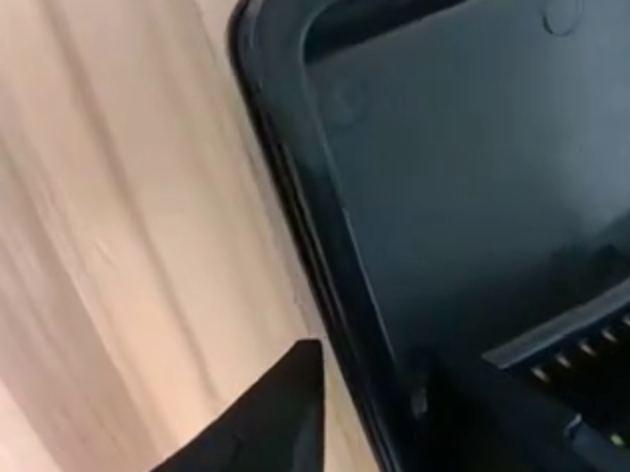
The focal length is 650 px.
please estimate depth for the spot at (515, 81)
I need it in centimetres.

17 cm or so.

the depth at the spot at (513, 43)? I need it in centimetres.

17 cm from the camera.

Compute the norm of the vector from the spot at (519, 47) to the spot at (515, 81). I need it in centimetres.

1 cm or so.

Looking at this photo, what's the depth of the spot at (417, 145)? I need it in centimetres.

It's about 17 cm away.

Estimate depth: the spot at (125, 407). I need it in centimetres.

The spot at (125, 407) sits about 17 cm away.

